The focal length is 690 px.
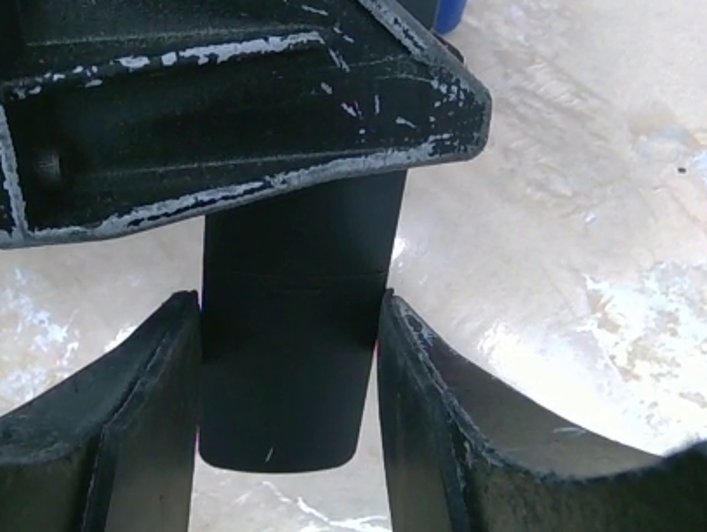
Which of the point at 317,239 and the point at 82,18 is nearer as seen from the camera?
the point at 82,18

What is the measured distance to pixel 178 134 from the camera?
103 mm

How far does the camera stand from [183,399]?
88mm

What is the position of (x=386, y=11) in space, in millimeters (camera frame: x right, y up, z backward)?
(5, 39, -103)

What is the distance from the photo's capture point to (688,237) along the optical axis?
321 millimetres

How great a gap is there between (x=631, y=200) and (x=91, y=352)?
273mm

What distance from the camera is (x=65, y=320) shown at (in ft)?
1.134

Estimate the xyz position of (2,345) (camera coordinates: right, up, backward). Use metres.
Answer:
(-0.185, -0.042, -0.347)

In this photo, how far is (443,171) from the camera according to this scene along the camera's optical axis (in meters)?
0.339

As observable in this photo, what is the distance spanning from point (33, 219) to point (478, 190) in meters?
0.268

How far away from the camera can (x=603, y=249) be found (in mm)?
324

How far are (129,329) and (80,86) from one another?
27.1cm

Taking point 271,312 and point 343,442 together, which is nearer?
point 271,312

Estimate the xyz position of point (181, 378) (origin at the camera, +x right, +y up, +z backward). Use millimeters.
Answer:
(-24, -16, -96)

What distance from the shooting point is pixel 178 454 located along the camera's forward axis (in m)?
0.085

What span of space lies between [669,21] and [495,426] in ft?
1.076

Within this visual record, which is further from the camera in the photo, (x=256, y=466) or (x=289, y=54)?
(x=256, y=466)

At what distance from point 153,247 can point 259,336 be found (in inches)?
8.86

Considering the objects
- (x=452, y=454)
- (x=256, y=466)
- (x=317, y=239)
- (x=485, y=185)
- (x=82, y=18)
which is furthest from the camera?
(x=485, y=185)

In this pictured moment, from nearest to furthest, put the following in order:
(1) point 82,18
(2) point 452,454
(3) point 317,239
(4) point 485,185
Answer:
(2) point 452,454, (1) point 82,18, (3) point 317,239, (4) point 485,185

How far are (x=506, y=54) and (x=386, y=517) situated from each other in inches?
11.70

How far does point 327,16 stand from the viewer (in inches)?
3.99

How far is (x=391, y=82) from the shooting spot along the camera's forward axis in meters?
0.110
